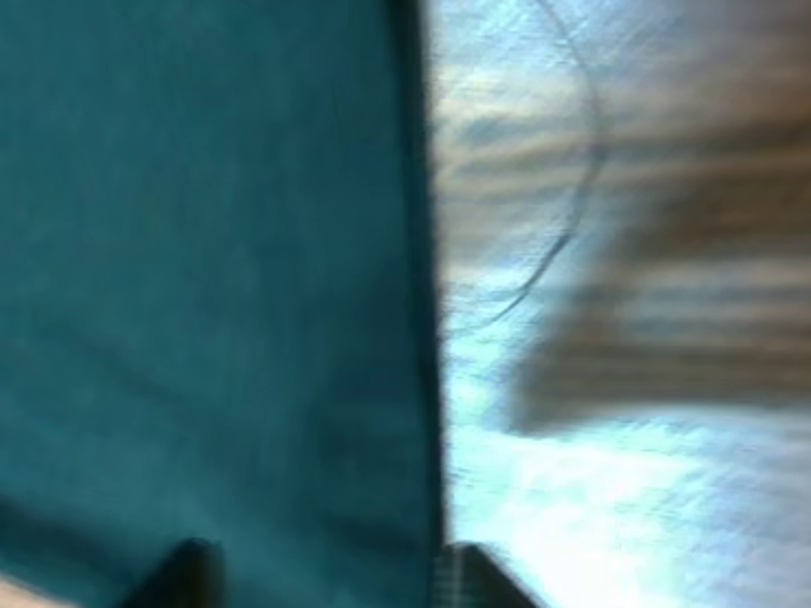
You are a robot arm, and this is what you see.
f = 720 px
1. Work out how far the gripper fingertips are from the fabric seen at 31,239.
That's about 3.3 inches.
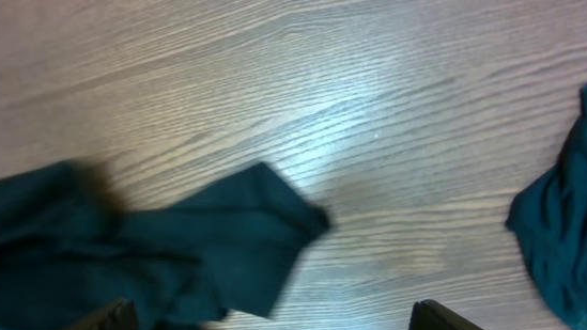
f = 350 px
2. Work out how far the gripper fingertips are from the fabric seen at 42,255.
That's about 16.7 inches.
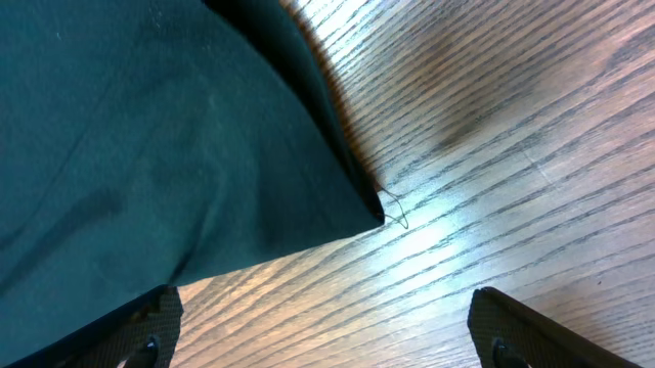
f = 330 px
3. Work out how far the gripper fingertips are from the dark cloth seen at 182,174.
That's about 3.8 inches.
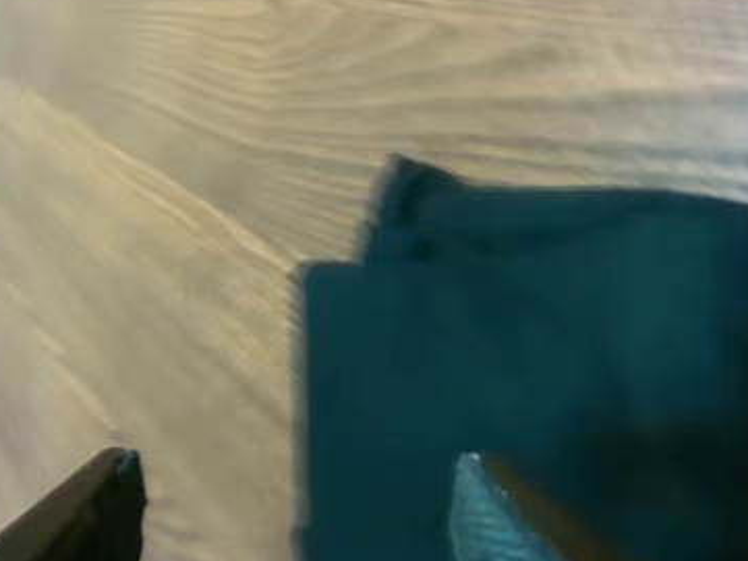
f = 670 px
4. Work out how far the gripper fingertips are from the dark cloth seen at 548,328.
That's about 6.0 inches.
